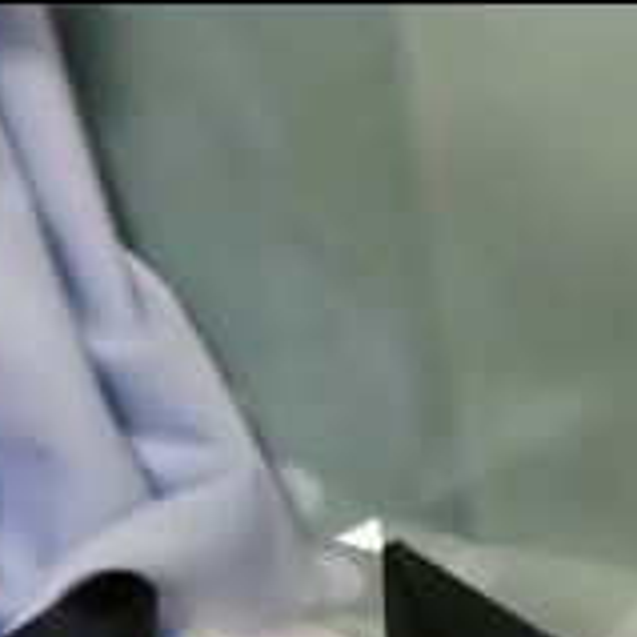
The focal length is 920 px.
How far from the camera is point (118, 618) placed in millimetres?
149

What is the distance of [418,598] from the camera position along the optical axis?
164mm

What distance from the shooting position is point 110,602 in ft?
0.501

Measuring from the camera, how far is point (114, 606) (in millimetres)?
152

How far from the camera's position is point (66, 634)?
0.451 feet

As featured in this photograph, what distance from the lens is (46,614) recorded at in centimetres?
14.5

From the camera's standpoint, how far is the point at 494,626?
0.147 m

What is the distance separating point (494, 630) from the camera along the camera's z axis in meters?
0.146
